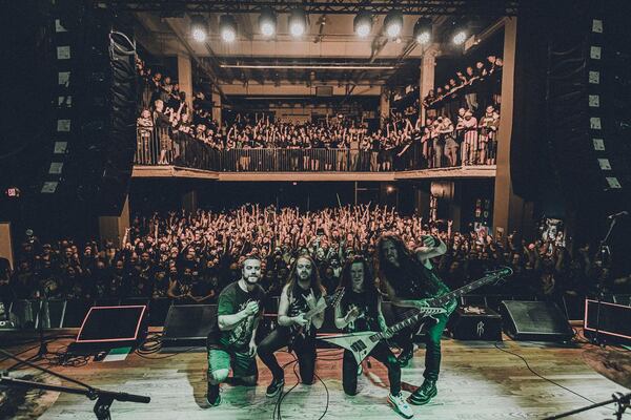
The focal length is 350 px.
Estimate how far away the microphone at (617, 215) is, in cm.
396.9
